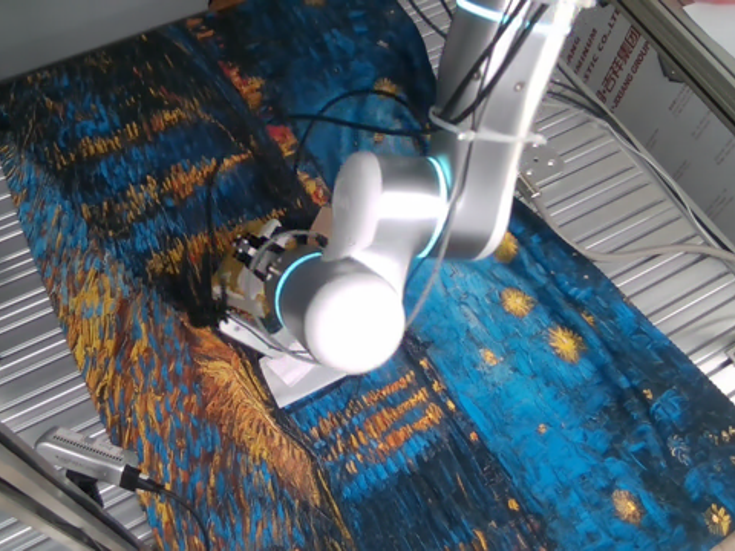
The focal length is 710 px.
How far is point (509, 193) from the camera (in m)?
0.668
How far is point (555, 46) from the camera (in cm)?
59.3
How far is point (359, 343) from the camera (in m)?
0.595
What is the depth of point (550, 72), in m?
0.612
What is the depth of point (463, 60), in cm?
60.3
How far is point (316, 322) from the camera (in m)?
0.616
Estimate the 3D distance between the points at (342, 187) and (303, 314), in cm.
12.3
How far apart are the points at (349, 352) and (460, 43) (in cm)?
28.0
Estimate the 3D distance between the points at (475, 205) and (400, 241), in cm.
8.3
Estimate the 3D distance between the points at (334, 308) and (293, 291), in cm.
10.9
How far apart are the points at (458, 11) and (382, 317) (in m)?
0.269
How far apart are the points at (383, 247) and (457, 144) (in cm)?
11.5
